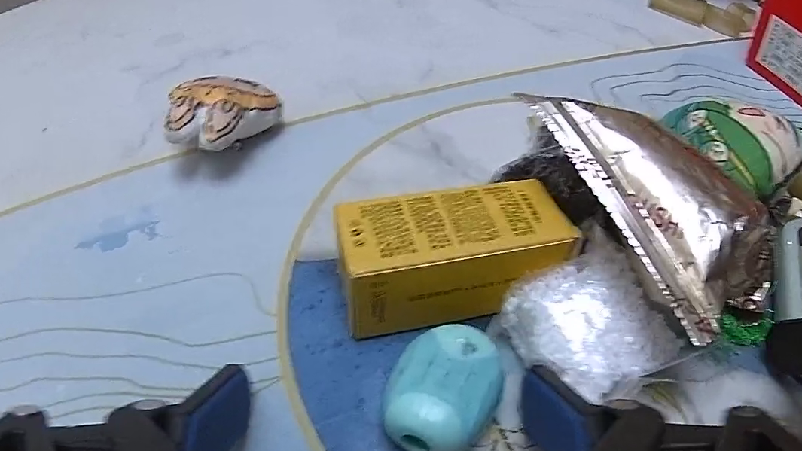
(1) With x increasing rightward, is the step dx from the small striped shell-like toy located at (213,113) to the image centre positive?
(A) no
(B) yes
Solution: (B)
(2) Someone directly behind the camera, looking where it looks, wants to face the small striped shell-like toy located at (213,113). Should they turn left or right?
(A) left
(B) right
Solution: (A)
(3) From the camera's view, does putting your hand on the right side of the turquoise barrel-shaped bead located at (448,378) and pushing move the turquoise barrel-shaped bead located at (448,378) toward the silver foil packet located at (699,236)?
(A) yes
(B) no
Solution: (B)
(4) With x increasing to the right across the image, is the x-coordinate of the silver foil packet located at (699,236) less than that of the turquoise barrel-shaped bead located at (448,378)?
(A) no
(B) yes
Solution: (A)
